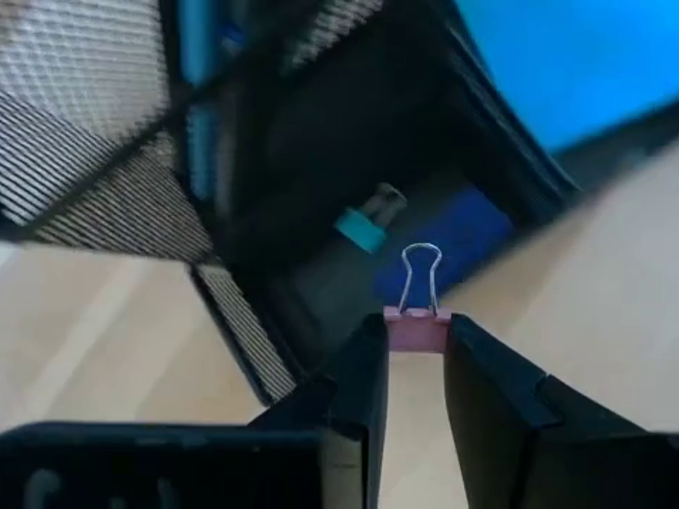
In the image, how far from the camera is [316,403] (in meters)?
0.065

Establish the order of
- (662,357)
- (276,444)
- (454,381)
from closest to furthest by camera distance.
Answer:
(276,444)
(454,381)
(662,357)

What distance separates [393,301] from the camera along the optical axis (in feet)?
0.538

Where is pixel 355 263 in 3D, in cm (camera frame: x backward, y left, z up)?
(-16.9, -0.6, -0.3)

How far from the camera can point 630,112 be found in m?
0.153

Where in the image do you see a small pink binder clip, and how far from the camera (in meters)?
(413, 324), 0.102 meters

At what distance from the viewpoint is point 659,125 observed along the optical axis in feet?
0.498

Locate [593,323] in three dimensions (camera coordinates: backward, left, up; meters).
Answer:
(-0.153, -0.088, -0.024)

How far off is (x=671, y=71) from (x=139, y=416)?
233 millimetres

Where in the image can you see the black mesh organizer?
(77, 142)

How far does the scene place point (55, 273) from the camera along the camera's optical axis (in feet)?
0.656

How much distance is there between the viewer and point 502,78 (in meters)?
0.164

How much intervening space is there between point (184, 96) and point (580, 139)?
130 millimetres

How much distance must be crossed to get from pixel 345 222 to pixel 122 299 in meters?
0.099

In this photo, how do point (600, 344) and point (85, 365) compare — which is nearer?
point (600, 344)

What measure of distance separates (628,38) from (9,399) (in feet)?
0.914

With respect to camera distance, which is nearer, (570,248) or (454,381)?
(454,381)

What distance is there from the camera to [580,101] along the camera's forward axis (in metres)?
0.158

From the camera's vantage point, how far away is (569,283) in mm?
156
